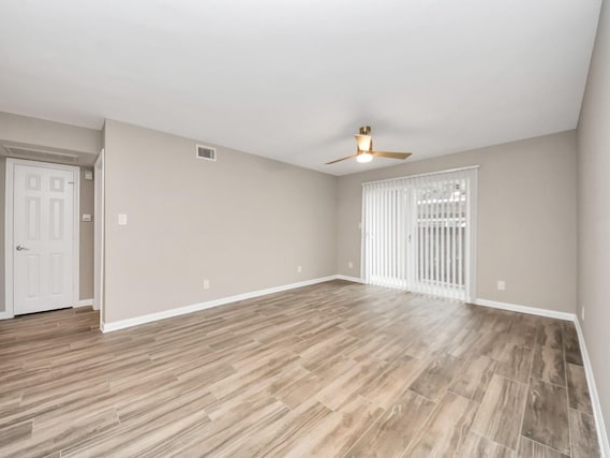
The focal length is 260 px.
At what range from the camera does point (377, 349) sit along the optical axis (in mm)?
2675

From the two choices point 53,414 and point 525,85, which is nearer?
point 53,414

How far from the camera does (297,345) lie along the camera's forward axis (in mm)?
2703

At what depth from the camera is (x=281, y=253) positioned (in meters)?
5.09

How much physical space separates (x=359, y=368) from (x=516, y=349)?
5.62 feet

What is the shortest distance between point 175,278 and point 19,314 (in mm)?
2257

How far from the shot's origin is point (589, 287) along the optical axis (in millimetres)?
2422

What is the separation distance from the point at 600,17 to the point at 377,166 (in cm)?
376

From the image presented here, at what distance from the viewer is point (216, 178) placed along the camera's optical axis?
4.06 m

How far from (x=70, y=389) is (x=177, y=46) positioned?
2.72 meters

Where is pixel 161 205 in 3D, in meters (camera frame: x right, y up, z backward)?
(-1.99, 0.32, -3.46)

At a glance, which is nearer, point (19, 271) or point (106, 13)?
point (106, 13)

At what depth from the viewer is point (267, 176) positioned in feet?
15.8

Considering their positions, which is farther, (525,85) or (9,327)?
(9,327)

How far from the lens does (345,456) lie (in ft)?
4.60

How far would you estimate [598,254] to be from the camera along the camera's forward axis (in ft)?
6.35

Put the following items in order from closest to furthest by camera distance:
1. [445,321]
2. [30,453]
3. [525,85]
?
[30,453]
[525,85]
[445,321]

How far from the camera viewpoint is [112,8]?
1514mm

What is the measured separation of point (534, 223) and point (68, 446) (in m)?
5.38

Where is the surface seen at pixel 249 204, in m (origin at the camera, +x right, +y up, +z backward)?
(-1.00, 0.43, -4.53)

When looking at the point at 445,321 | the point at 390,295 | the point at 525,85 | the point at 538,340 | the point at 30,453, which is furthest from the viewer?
the point at 390,295

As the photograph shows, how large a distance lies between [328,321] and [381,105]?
2.67 m

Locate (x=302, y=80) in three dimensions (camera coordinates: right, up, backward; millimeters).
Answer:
(-27, 1333, -2329)
